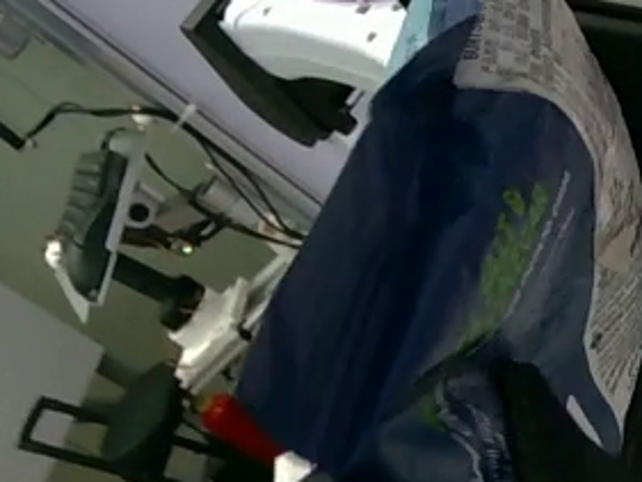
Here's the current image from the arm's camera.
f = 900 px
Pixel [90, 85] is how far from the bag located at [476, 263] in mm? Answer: roughly 863 mm
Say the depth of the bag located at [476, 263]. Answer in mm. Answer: roughly 104 mm
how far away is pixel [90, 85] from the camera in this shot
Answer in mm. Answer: roughly 920 mm
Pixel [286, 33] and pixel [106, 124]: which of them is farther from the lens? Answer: pixel [106, 124]
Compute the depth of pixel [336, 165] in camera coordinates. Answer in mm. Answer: roughly 936 mm
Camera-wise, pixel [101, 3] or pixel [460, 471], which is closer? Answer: pixel [460, 471]
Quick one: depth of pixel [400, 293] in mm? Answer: roughly 99 mm
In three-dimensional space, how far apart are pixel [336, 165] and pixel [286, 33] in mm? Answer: roughly 465 mm
